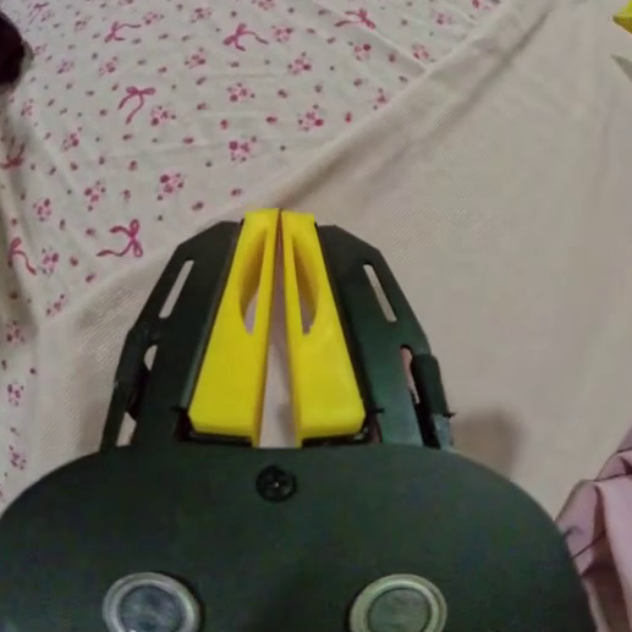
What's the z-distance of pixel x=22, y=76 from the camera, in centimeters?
19.0 cm

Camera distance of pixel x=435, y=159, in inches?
7.9 in

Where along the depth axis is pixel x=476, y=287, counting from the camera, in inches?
7.8 in

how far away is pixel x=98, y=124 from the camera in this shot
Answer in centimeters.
19.5 cm

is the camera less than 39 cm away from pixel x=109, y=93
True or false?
true

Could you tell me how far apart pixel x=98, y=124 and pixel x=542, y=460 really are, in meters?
0.392 m

